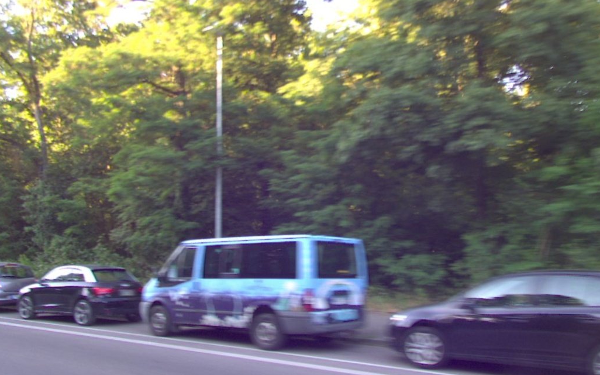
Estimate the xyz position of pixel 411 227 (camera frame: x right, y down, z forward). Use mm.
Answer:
(3445, 1205, 17959)

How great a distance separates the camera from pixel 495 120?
1397 cm

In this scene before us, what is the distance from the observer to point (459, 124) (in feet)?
45.6

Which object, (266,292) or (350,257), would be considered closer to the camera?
(266,292)

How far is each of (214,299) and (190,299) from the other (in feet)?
2.38

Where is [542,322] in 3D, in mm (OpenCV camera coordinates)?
(3140, 1691, 7439)

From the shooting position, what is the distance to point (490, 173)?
1579cm

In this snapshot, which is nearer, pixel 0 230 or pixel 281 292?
pixel 281 292

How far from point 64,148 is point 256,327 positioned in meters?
28.3

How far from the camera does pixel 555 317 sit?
7.39 m

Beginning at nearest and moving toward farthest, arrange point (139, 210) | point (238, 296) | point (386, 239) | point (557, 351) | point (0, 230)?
point (557, 351) < point (238, 296) < point (386, 239) < point (139, 210) < point (0, 230)

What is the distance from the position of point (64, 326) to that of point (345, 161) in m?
8.26

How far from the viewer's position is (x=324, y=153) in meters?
16.9

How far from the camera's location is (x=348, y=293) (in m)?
10.3

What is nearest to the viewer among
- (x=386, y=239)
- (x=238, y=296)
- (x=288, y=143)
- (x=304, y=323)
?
(x=304, y=323)

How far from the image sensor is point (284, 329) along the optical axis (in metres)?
9.71

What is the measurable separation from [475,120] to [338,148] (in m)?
3.57

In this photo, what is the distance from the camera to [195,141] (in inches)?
793

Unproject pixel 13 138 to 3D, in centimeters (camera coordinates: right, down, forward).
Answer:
(-1499, -247, 3087)

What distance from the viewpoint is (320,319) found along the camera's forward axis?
971 centimetres

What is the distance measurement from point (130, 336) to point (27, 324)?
3943mm

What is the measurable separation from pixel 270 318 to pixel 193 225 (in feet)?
36.6

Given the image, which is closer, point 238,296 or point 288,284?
point 288,284
